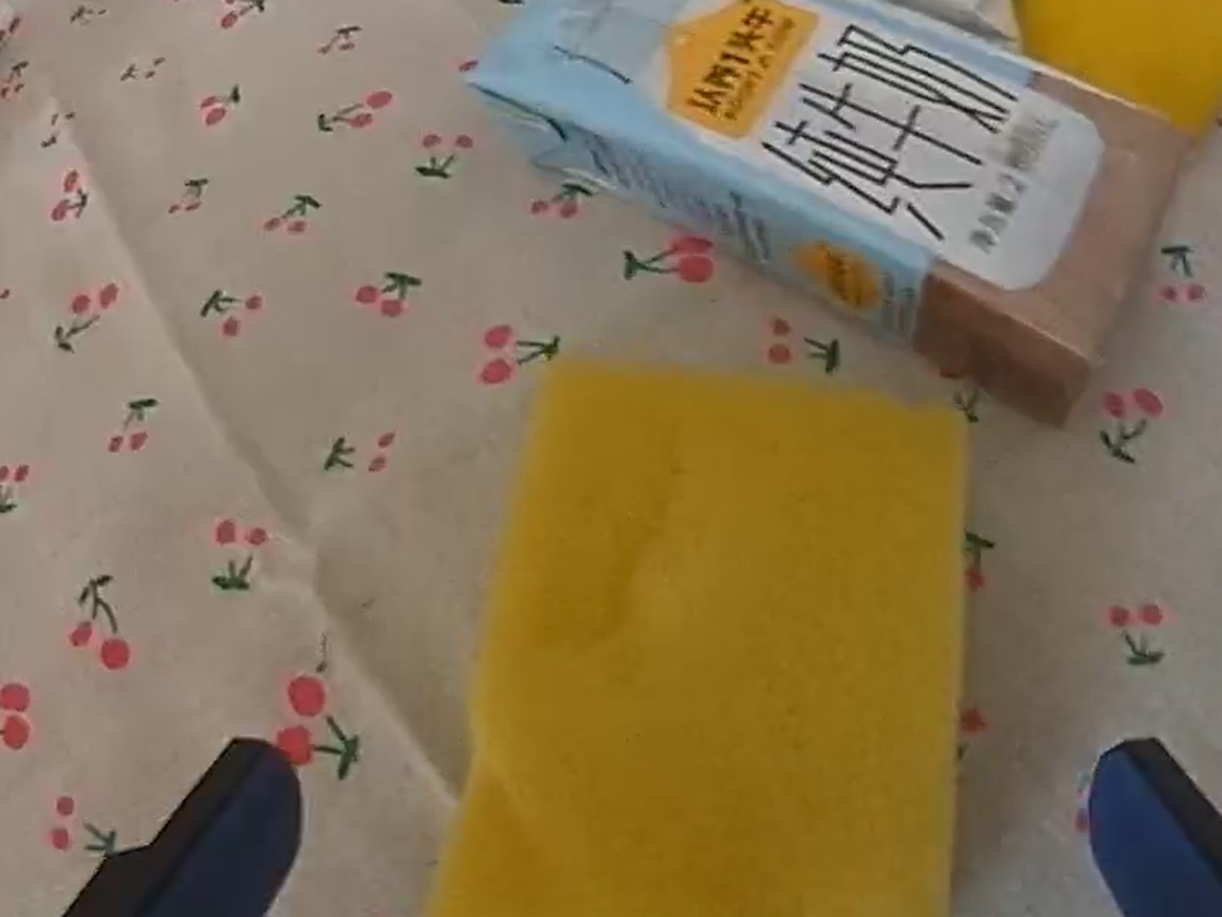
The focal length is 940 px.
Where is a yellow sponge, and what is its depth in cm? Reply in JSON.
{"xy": [702, 824], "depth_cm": 10.4}
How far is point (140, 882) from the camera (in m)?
0.073
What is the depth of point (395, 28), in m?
0.206
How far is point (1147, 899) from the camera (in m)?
0.087
